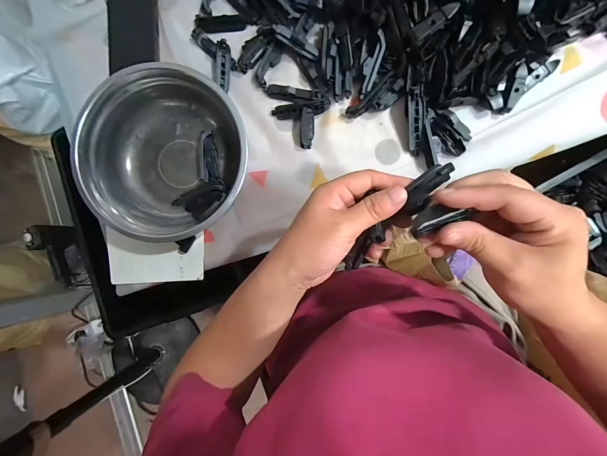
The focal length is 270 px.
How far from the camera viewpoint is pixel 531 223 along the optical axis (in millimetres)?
167

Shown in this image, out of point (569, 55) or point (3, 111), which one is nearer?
point (569, 55)

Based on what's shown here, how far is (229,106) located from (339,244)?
223 mm

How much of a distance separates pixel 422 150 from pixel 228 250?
0.282 meters

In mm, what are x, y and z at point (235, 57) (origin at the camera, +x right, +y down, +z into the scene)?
(-92, -233, 374)

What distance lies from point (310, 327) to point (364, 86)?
0.303 meters

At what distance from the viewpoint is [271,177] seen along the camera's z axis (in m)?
0.361

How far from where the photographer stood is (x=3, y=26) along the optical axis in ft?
2.463

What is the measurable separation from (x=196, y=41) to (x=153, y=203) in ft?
0.757

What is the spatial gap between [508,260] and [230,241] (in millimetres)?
307

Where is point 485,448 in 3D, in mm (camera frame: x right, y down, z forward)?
(102, 124, 154)

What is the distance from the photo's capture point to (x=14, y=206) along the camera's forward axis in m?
1.034

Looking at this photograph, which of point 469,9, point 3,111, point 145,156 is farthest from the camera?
point 3,111

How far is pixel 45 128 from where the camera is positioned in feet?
3.093

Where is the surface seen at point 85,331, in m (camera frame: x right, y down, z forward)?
(-0.772, 0.365, 0.971)

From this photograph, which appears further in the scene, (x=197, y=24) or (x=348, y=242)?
(x=197, y=24)

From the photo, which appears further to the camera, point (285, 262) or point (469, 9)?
point (469, 9)

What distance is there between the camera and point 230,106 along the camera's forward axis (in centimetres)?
31.9

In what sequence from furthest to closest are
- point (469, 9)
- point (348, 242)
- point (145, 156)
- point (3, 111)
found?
1. point (3, 111)
2. point (145, 156)
3. point (469, 9)
4. point (348, 242)

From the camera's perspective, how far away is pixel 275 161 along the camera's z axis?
1.192ft

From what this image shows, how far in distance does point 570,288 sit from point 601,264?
2.232 ft

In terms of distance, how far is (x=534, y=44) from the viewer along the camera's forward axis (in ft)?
0.956

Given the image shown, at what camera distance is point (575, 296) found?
17.3 centimetres
